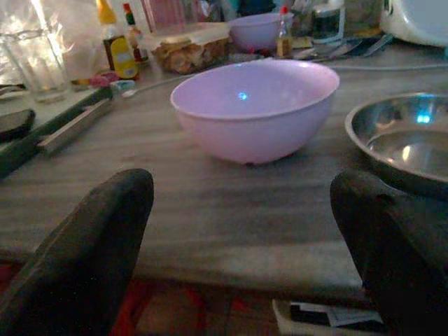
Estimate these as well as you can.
[INFO] the lilac bowl at column 255, row 108 width, estimated: 5 inches
[INFO] distance camera to the lilac bowl at column 255, row 108: 12 inches
